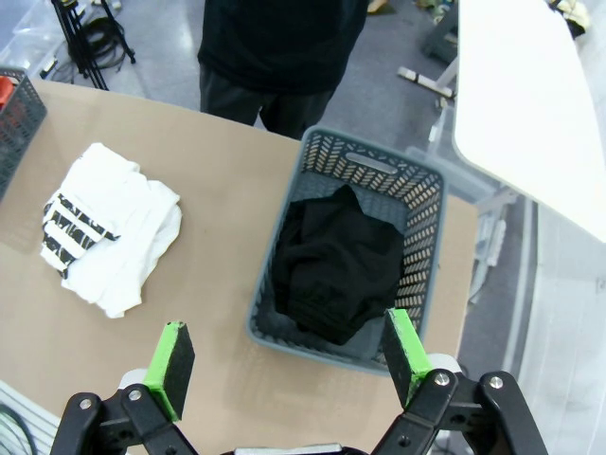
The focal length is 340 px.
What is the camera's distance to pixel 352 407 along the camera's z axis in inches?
19.46

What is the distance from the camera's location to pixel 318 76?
71.6 cm

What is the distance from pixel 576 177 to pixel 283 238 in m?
0.829

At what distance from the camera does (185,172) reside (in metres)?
0.551

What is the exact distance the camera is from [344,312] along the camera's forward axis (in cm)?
40.4

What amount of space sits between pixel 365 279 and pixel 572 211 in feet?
2.205

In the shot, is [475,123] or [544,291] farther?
[544,291]

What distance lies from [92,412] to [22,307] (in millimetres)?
573

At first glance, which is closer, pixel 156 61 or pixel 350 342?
pixel 350 342

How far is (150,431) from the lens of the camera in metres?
0.075

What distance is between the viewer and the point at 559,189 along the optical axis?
2.250ft

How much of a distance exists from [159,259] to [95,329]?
6.30 inches

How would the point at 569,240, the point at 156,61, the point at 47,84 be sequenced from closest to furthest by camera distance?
the point at 47,84
the point at 569,240
the point at 156,61

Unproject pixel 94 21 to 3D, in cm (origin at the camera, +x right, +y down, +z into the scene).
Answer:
(-131.3, -135.2, 156.8)

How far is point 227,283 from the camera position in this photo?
20.33 inches

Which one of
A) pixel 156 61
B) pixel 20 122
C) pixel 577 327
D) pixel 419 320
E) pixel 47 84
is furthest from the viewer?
pixel 156 61

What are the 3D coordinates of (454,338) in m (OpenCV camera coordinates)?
(0.262, 0.178, 0.541)

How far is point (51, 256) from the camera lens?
17.02 inches

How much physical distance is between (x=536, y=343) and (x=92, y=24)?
3112 mm

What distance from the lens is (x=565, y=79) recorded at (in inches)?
33.02

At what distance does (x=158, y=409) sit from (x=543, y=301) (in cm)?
186.3

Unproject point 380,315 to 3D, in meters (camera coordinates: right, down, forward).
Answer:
(0.105, 0.107, 0.451)

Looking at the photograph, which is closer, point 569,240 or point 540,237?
point 569,240
